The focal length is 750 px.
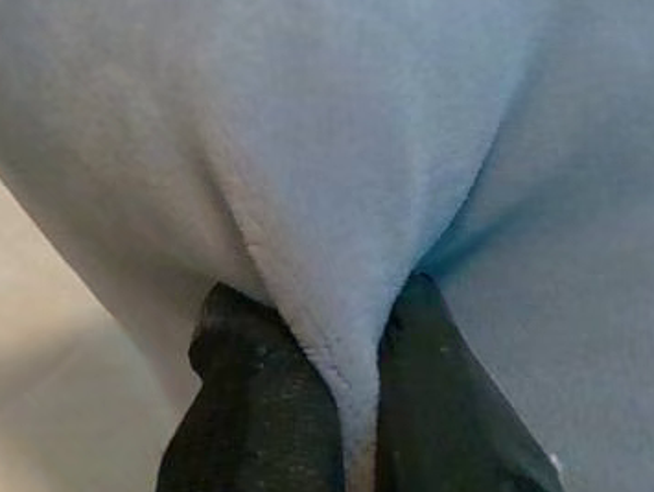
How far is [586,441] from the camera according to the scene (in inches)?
3.79

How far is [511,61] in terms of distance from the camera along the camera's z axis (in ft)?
0.315

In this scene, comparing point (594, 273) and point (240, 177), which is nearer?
point (240, 177)

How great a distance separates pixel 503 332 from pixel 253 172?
4.7 centimetres

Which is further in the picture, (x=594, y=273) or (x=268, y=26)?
(x=594, y=273)

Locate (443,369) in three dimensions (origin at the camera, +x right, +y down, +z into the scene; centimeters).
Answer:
(1.0, 1.1, 6.8)

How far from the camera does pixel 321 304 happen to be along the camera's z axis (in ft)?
0.234

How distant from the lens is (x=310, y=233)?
2.88 inches

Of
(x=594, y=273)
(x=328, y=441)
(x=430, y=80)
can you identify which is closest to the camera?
(x=328, y=441)

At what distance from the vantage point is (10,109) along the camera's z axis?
0.120 metres

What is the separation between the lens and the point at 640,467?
0.094 m

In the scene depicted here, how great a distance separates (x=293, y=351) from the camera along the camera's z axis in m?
0.071

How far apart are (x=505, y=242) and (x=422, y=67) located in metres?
0.031

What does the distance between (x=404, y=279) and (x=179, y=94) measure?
1.25 inches

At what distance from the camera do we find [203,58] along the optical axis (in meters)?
0.082

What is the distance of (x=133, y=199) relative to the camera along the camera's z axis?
0.094 m

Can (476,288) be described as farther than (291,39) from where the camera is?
Yes

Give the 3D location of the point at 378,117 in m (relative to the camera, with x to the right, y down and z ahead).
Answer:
(0.005, -0.013, 0.080)

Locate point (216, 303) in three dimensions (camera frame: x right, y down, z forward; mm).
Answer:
(-12, 6, 81)

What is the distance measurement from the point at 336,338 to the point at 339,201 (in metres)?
0.014

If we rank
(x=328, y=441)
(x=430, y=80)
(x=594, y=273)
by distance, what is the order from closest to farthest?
(x=328, y=441)
(x=430, y=80)
(x=594, y=273)

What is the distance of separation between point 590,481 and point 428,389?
38mm
